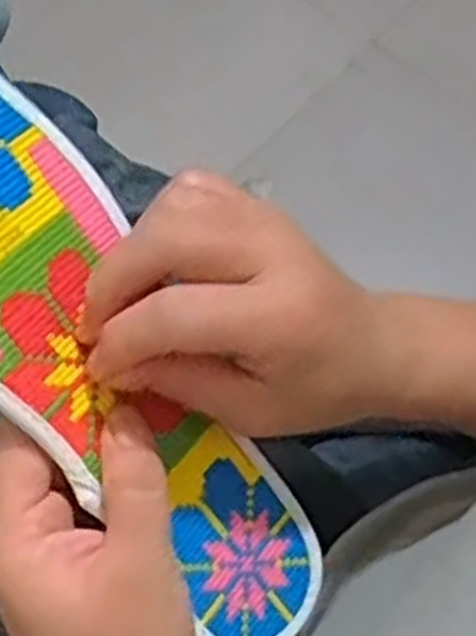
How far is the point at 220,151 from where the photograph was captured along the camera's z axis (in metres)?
1.835

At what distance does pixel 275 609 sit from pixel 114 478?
3.63 inches

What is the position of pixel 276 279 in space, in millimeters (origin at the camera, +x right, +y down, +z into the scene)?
(12, -12, 291)

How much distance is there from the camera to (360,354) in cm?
30.8

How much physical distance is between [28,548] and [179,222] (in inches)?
4.26

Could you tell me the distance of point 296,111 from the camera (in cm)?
171.8

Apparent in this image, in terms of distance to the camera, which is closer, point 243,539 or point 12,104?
point 12,104

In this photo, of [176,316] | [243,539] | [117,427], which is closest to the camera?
[176,316]

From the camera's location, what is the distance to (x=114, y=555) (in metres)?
0.290

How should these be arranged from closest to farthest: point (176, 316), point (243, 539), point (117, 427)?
point (176, 316)
point (117, 427)
point (243, 539)

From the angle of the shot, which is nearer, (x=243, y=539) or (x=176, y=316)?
(x=176, y=316)

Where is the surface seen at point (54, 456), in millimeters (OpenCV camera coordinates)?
(-58, 43, 299)

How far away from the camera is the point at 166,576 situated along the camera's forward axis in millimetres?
297

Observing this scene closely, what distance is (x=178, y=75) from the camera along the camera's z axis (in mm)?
1774

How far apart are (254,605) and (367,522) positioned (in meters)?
0.093

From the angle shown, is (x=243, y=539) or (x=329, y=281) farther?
(x=243, y=539)

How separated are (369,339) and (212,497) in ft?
0.261

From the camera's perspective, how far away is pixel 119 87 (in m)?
1.807

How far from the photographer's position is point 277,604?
0.347m

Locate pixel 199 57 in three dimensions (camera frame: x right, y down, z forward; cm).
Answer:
(-7.4, -49.8, 173.7)

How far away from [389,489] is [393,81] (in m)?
1.106

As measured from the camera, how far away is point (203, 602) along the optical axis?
0.330m

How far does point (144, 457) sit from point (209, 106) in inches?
61.25
